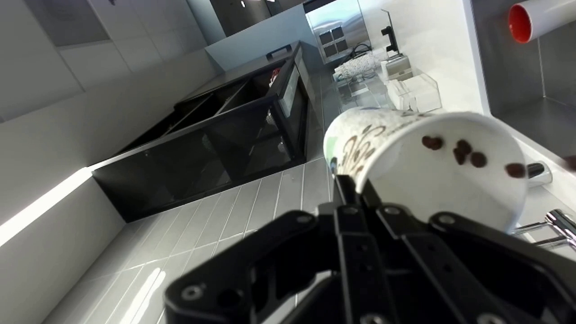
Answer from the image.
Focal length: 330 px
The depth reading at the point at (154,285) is 1.01 meters.
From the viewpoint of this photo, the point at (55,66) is 1.48 meters away.
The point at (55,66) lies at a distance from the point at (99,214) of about 0.70 meters.
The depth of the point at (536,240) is 0.57 meters.
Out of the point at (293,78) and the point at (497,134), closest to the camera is the point at (497,134).
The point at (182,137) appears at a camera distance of 1.38 meters.
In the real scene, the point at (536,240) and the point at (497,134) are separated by 0.54 meters, point to point.
